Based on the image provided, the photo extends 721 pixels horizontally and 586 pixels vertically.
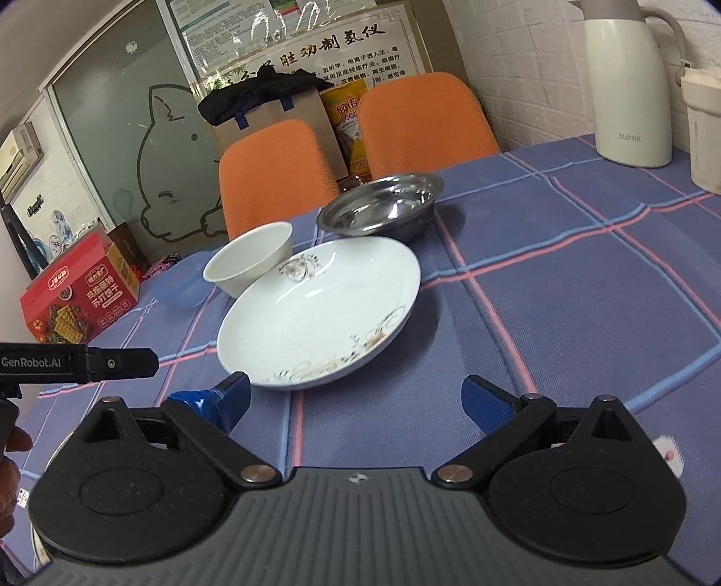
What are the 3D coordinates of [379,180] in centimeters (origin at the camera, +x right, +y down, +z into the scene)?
(2.2, -13.8, 39.3)

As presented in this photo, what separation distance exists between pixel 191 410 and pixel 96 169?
1.923 meters

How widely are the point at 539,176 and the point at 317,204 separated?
2.038ft

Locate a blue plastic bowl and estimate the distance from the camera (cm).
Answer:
[183, 288], 40.2 cm

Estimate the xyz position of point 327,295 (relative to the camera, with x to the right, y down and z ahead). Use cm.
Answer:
(-3.1, 0.1, 30.8)

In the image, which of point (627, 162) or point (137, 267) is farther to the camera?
point (137, 267)

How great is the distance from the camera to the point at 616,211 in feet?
0.848

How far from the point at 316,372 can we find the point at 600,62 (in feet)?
1.622

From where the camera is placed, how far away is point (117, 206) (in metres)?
1.398

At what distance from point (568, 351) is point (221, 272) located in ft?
1.176

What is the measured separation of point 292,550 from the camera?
0.037 metres

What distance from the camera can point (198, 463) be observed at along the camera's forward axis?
5.5 centimetres

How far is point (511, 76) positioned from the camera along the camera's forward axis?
758 mm

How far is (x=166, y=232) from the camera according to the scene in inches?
59.17

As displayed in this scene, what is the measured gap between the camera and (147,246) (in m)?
1.539

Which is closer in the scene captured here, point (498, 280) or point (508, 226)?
point (498, 280)

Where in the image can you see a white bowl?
[250, 259]

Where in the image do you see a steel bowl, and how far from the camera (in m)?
(382, 203), 0.383 m

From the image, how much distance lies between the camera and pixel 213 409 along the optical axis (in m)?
0.095
